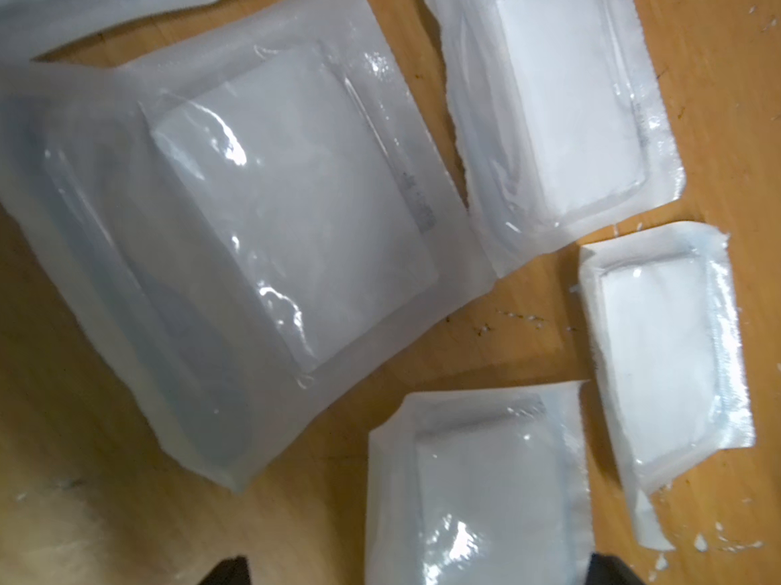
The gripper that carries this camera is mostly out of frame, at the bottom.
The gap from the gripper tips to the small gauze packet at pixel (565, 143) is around 14.7 cm.
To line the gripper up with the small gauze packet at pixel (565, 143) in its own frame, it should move 5.8 cm right and 6.9 cm up.
